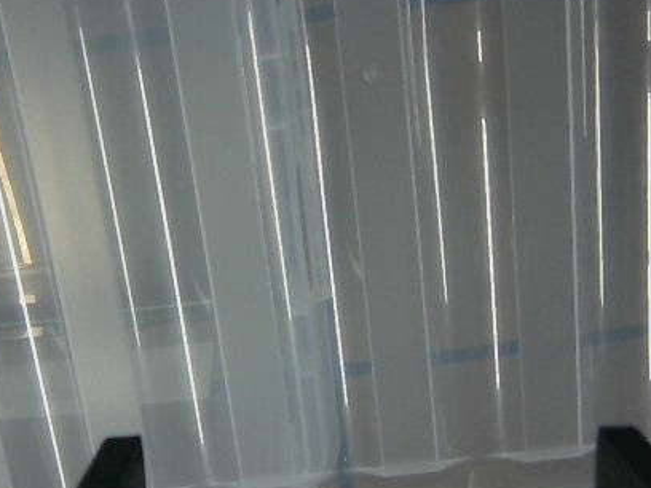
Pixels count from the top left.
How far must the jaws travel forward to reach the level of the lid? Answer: About 13.5 centimeters
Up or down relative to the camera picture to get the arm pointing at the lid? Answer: Up
